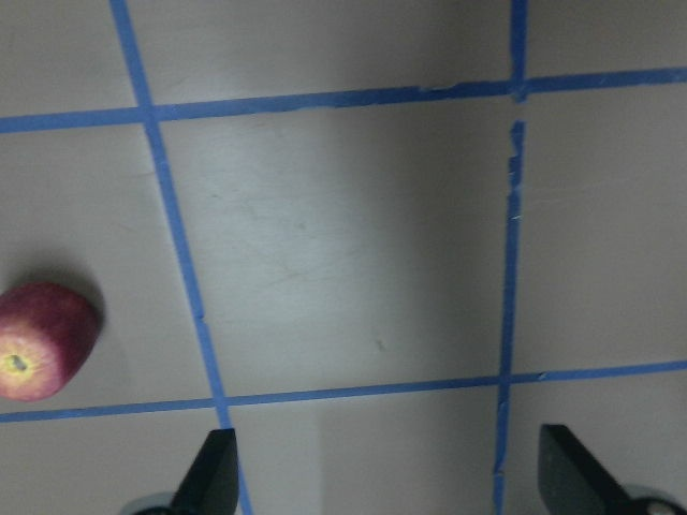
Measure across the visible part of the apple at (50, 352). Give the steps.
Real span: about 8.2 cm
Opposite edges: (50, 282), (50, 395)
Span in the image = 395 - 282 = 113 px
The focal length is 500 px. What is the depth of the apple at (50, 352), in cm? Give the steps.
Depth = focal length * real span / span in the image = 500 * 8.2 / 113 = 36.3 cm
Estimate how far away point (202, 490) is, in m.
0.114
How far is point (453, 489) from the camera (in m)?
0.472
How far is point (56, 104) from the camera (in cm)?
31.6
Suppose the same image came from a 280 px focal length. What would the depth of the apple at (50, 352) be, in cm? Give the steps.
Depth = focal length * real span / span in the image = 280 * 8.2 / 113 = 20.3 cm
